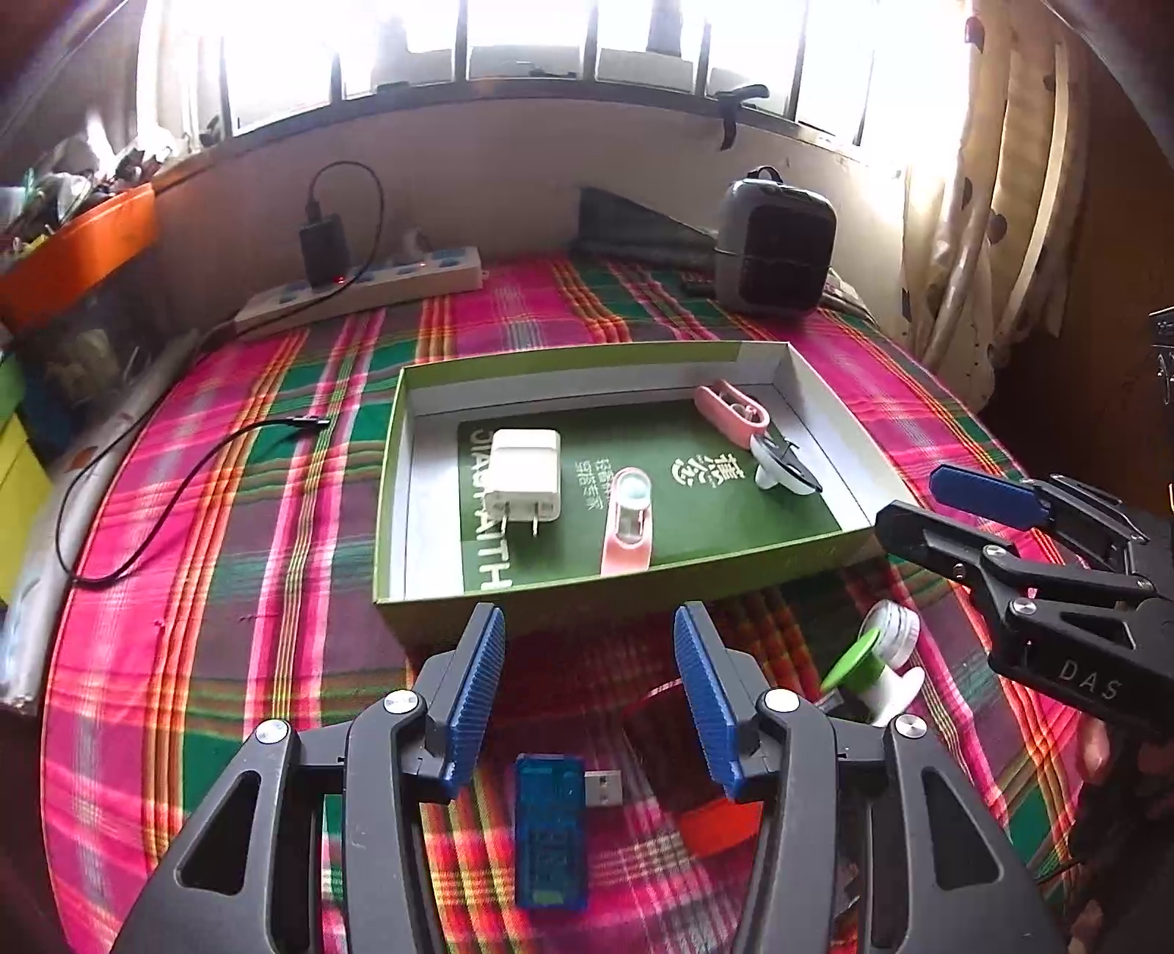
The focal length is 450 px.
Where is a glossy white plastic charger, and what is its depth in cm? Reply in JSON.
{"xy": [525, 474], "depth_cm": 19.7}
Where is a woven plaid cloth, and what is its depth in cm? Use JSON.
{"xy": [243, 529], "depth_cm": 19.2}
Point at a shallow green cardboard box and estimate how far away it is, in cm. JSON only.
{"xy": [580, 602], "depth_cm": 15.5}
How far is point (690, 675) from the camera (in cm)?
9.9
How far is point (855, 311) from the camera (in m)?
0.444
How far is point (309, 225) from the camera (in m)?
0.309
